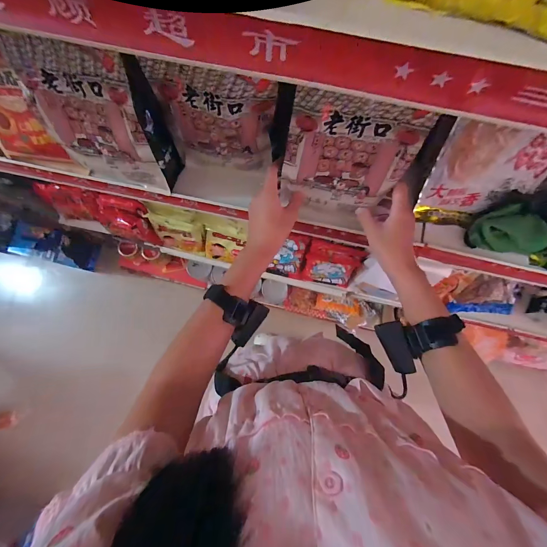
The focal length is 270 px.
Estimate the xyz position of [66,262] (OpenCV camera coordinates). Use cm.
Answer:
(-97.6, -5.4, 125.8)

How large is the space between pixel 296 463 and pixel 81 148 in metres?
0.507

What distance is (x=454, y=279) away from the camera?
0.759 metres

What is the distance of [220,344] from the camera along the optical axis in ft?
1.136

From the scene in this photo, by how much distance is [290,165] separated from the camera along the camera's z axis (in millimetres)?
391

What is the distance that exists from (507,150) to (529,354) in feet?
3.199

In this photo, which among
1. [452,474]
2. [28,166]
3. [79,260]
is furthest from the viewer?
[79,260]

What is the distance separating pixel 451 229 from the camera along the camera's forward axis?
0.499 m

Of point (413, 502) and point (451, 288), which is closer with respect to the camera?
point (413, 502)

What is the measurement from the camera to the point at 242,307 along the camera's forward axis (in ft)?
1.210

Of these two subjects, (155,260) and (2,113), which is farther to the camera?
(155,260)

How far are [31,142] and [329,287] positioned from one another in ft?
2.370

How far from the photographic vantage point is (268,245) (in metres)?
0.400

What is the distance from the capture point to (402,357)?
1.219 ft

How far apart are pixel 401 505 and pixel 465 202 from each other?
1.573ft

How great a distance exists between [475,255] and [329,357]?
313 millimetres

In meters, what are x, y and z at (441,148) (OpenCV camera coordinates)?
(0.261, -0.195, 0.435)

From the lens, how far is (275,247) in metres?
0.408

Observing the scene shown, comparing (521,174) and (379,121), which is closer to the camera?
(379,121)

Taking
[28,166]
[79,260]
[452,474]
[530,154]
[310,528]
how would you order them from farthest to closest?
[79,260] > [28,166] > [530,154] > [452,474] > [310,528]

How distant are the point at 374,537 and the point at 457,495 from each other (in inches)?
3.21

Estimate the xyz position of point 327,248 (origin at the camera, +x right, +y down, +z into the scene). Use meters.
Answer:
(0.133, -0.063, 0.688)

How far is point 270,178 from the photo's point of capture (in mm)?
407
